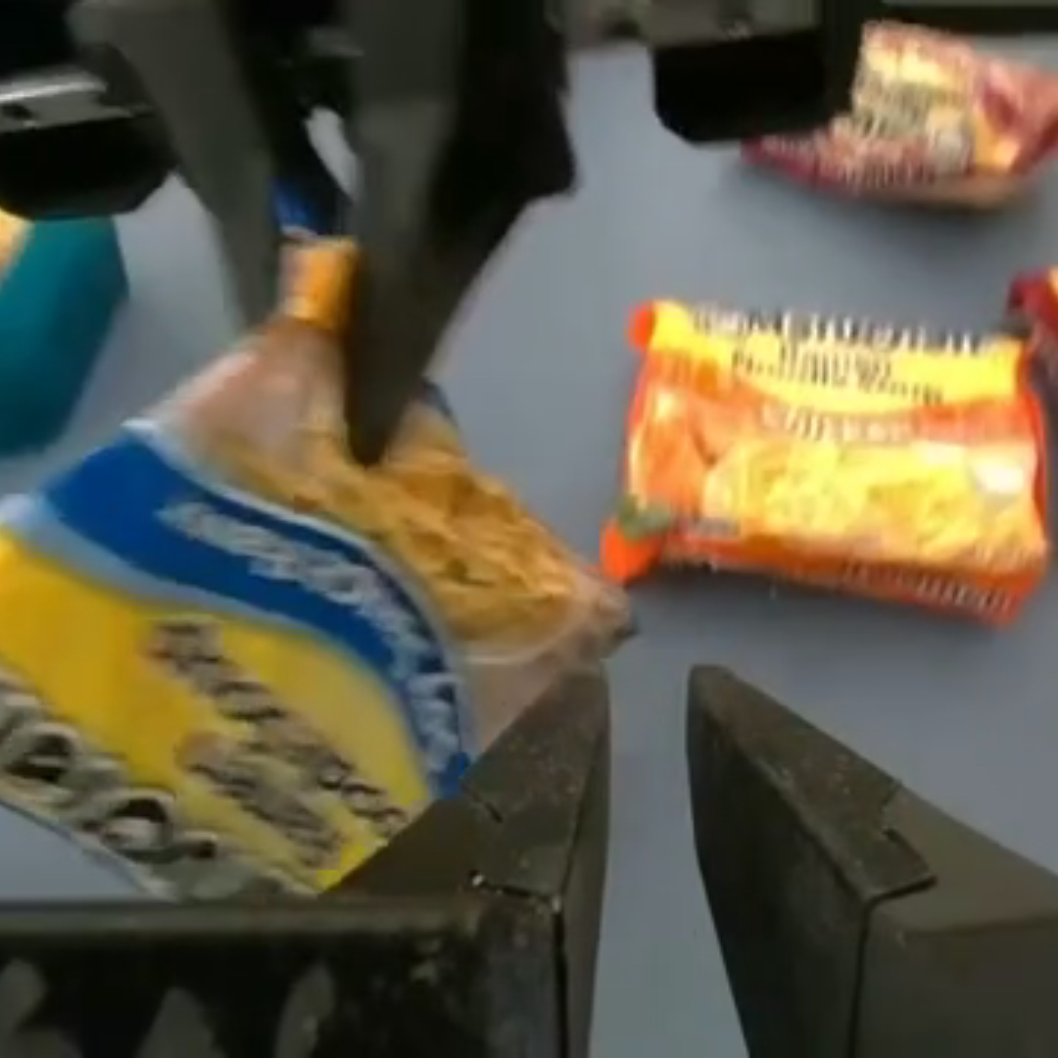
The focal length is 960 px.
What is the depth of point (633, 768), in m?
0.256
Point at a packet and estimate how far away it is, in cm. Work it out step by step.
Location: (836, 436)
Edges: (628, 438), (1043, 482)
Span in the image = sqrt((1043 - 628)**2 + (482 - 438)**2) = 417 px
Actual span ~ 12.2 cm
Depth = focal length * actual span / span in the image = 960 * 12.2 / 417 = 28.1 cm
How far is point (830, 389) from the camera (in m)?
0.306
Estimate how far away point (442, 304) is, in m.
0.165
